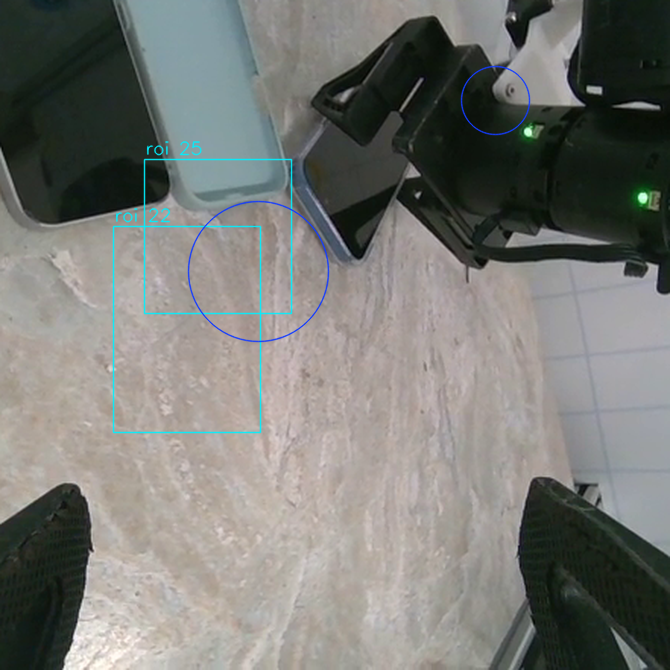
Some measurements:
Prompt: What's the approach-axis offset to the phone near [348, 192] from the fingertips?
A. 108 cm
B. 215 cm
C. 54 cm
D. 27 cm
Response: D

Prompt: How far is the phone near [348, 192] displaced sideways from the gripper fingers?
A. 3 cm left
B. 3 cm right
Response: B

